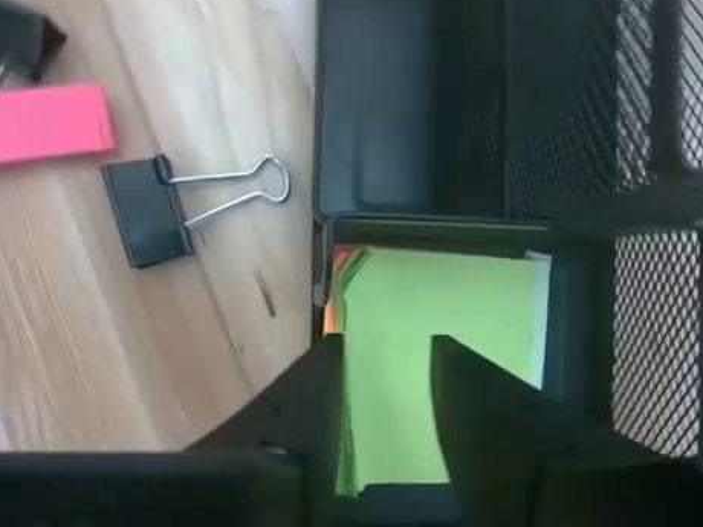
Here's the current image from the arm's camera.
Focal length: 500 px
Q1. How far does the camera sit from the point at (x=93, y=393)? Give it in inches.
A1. 6 inches

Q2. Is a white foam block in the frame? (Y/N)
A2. N

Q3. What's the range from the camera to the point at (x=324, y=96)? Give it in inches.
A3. 6 inches

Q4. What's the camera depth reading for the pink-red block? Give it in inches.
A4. 6 inches

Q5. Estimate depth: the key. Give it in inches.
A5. key not found

